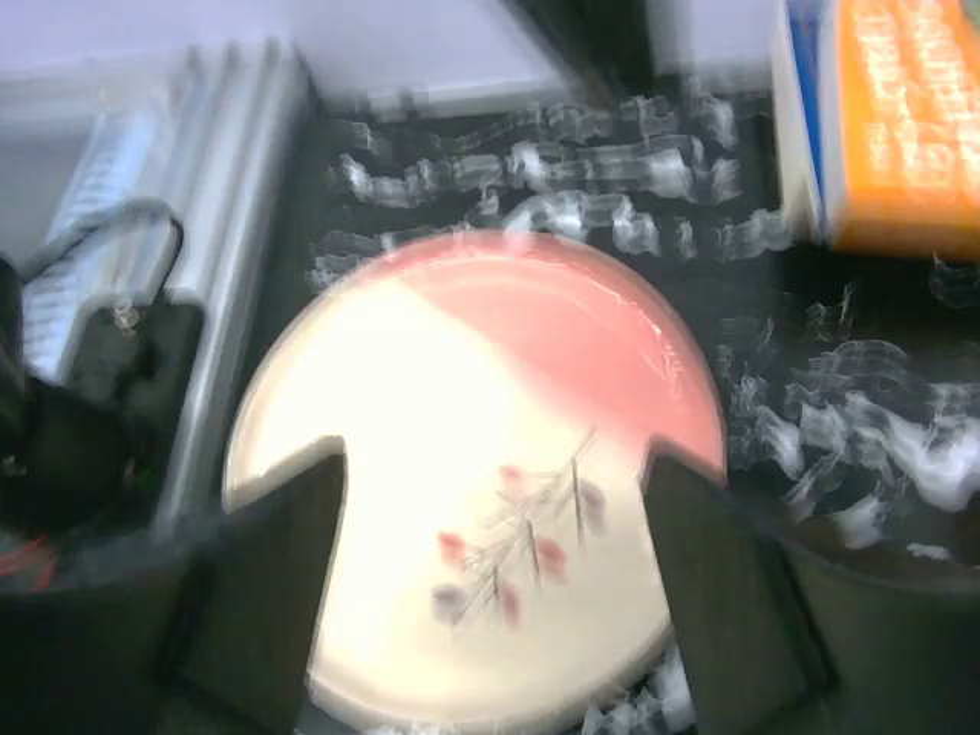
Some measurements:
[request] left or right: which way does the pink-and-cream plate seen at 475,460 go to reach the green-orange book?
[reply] Right.
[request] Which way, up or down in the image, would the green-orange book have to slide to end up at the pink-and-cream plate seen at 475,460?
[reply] Down.
